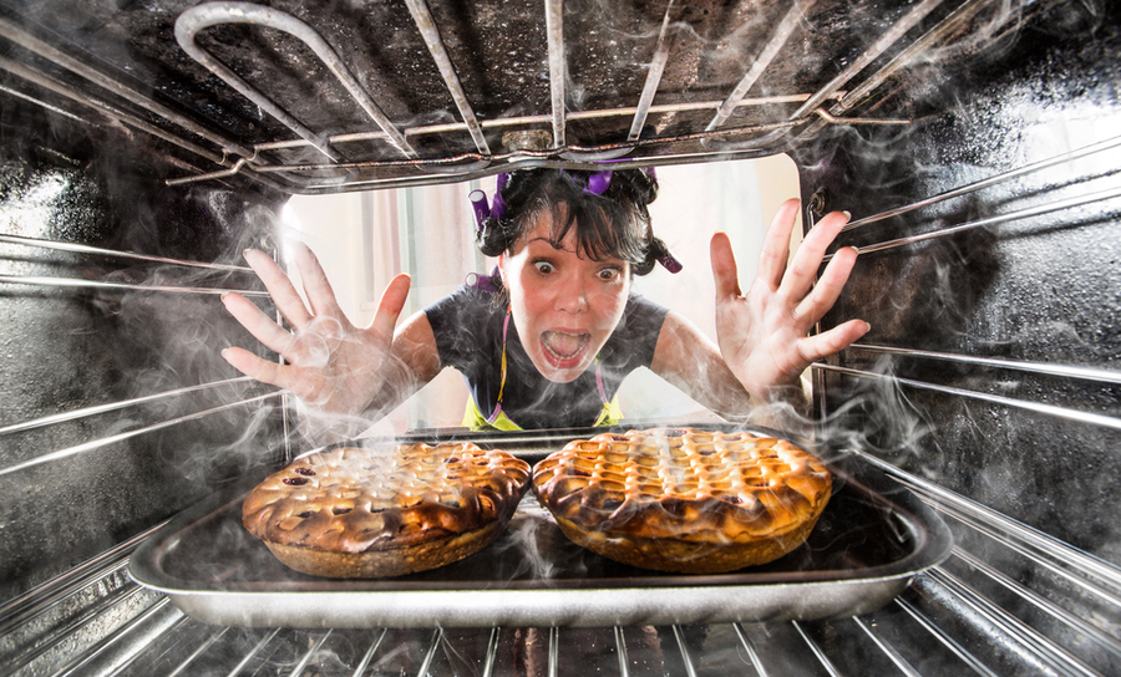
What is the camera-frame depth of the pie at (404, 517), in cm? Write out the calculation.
Opposite edges: (243, 508), (516, 508)
True size parallel to the image plane ~ 16.4 cm
Size in pixels = 516 - 243 = 273 px
Focal length ~ 520 px
Depth = focal length * true size / size in pixels = 520 * 16.4 / 273 = 31.2 cm
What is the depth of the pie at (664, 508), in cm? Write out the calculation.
Opposite edges: (536, 495), (831, 495)
True size parallel to the image plane ~ 17.3 cm
Size in pixels = 831 - 536 = 295 px
Depth = focal length * true size / size in pixels = 520 * 17.3 / 295 = 30.5 cm
